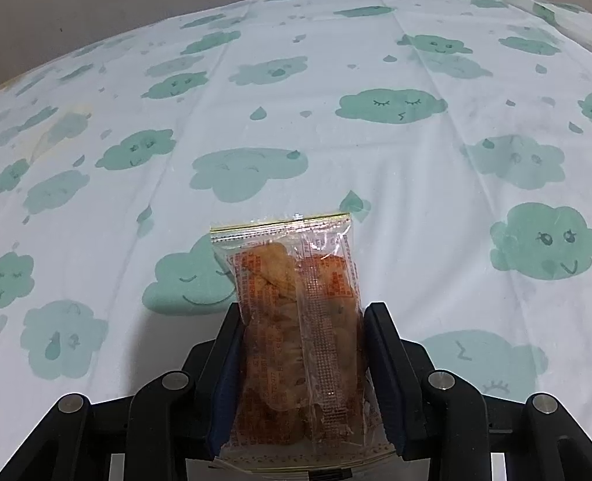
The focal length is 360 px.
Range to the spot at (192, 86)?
283mm

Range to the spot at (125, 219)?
190mm

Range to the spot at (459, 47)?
264mm

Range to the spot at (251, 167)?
199mm

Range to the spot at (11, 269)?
183mm

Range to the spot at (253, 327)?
112mm

